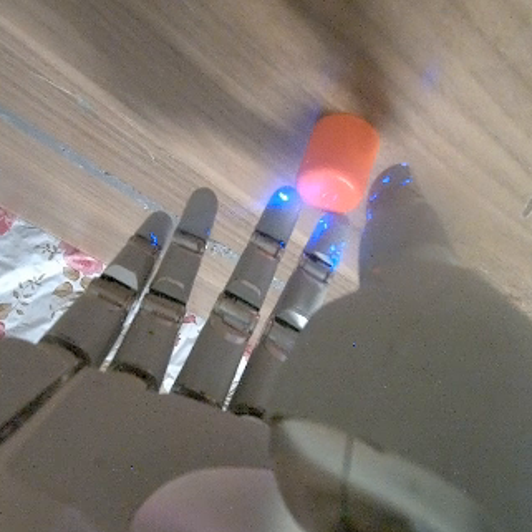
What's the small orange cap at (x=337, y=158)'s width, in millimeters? That'd be about 23 millimeters.
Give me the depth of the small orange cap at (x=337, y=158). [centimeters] Somewhere near 12.6 centimeters.
